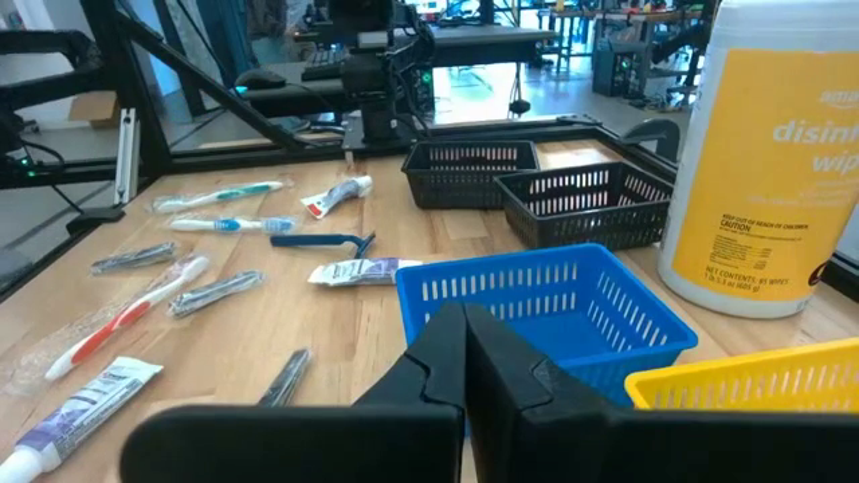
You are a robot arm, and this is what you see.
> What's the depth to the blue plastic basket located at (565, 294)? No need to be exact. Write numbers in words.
thirty-three centimetres
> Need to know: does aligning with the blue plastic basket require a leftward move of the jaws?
no
